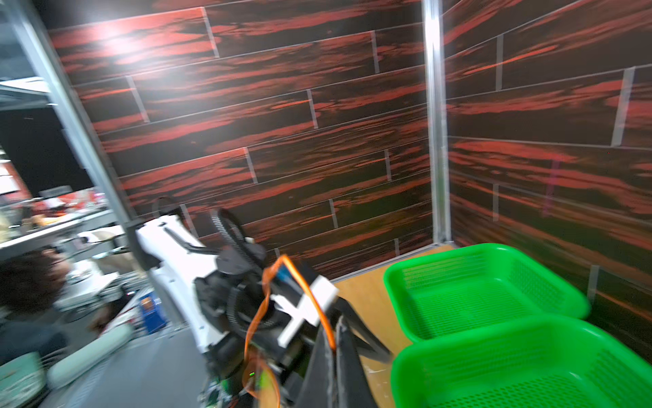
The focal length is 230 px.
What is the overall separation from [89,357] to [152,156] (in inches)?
23.86

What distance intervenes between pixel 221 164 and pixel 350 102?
450mm

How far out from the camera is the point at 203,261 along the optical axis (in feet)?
1.215

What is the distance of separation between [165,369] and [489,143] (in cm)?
108.3

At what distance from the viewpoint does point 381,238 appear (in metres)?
0.911

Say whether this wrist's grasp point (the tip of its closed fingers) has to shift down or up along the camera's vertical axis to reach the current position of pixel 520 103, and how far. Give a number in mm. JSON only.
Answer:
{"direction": "up", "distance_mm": 264}

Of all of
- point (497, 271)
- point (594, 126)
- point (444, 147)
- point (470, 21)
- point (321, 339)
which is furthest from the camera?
point (444, 147)

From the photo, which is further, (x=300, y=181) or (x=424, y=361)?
(x=300, y=181)

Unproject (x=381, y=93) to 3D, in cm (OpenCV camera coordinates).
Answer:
(16.9, -33.4, 75.4)

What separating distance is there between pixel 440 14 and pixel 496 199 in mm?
550

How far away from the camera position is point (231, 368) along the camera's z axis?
0.481 meters

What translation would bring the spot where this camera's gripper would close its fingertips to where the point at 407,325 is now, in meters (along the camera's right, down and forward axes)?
(0.169, 0.202, 0.404)

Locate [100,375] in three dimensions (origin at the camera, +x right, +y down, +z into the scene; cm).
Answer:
(-67.1, 47.2, 66.4)

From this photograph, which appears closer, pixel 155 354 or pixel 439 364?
pixel 439 364

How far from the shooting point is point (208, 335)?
465mm

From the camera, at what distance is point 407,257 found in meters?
0.906

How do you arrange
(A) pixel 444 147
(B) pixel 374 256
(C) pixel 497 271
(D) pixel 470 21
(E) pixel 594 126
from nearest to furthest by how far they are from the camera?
1. (E) pixel 594 126
2. (D) pixel 470 21
3. (C) pixel 497 271
4. (A) pixel 444 147
5. (B) pixel 374 256

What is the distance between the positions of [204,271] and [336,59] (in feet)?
2.132

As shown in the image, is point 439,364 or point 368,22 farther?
point 368,22

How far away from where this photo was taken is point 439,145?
0.823 metres

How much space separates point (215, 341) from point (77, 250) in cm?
66.0

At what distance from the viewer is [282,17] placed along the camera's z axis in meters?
0.638

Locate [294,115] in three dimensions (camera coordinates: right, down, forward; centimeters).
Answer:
(-11.1, -25.3, 71.3)

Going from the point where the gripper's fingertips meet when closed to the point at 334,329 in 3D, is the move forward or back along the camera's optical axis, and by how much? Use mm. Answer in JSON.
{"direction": "forward", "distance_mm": 136}

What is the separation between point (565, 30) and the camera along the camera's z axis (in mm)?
415

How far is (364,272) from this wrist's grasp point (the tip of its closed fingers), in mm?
831

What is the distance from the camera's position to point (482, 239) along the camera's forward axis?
757 millimetres
